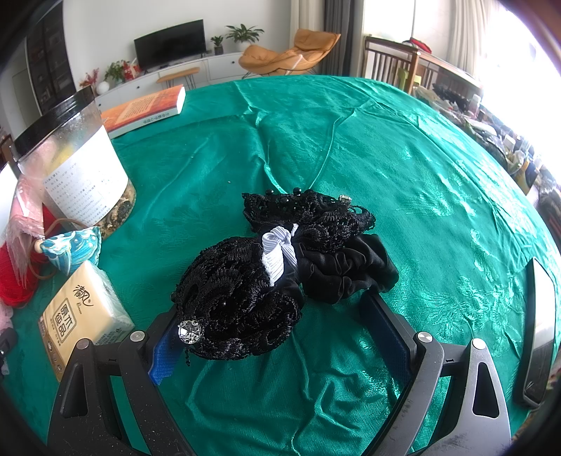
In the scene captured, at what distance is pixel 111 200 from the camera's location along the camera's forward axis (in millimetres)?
127

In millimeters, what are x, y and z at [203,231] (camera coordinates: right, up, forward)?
(-49, 0, 138)

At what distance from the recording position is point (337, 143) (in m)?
0.204

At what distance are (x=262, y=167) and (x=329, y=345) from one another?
0.143 m

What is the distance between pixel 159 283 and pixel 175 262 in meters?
0.017

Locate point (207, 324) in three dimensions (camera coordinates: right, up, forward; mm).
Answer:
(-26, -34, 72)

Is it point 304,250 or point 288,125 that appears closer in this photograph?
point 304,250

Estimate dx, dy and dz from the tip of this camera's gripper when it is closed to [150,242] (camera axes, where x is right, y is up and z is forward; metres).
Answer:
(-0.089, 0.029, 0.003)

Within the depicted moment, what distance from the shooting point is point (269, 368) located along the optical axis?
8.7cm

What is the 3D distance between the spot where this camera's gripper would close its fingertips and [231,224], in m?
0.053

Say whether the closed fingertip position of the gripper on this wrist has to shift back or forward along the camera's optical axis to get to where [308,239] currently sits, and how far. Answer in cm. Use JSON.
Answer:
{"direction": "back", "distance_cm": 2.8}

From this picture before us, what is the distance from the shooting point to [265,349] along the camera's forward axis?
7.5 cm

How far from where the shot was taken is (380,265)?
0.096 metres

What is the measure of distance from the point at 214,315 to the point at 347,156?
7.01 inches

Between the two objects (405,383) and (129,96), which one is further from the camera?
(129,96)

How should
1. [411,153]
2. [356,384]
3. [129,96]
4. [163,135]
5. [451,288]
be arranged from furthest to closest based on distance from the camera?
[129,96], [163,135], [411,153], [451,288], [356,384]

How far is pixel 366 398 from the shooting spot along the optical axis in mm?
74

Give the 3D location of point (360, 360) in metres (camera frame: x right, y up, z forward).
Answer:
(0.041, -0.063, 0.087)

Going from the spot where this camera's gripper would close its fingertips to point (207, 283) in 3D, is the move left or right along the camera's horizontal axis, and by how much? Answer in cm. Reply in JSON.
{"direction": "left", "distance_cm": 2.8}

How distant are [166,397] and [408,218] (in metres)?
0.194

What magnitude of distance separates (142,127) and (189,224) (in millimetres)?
249

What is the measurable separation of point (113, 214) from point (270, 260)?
13.7 centimetres

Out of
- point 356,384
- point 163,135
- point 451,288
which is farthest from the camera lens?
point 163,135

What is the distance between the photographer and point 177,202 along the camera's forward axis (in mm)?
154

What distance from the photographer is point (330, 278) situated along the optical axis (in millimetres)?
93

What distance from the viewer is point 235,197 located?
0.512 ft

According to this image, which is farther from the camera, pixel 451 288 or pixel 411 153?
pixel 411 153
